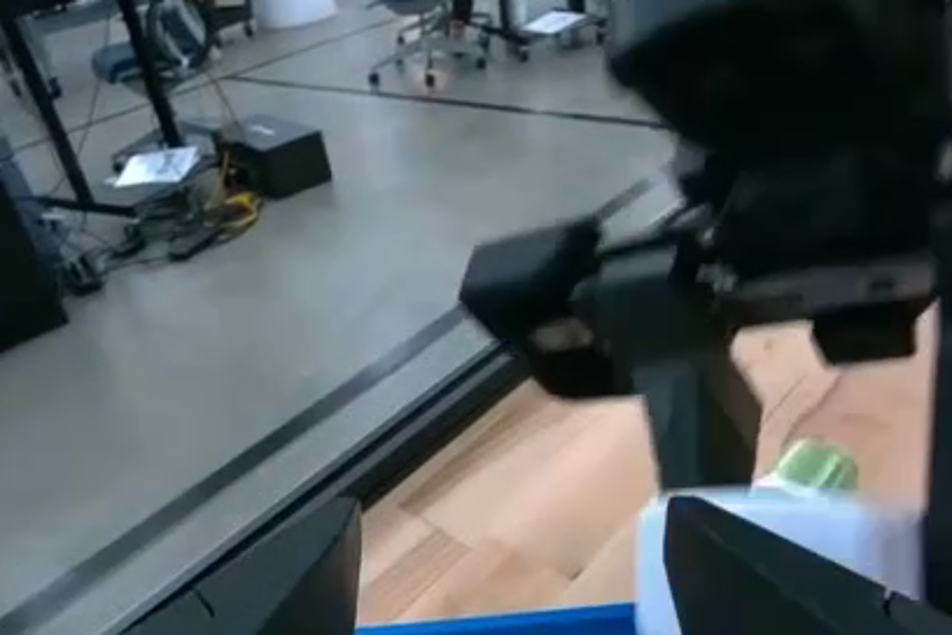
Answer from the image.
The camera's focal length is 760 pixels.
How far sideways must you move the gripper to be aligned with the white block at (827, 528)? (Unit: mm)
right: 49 mm
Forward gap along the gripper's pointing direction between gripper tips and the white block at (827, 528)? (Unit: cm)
0.7 cm
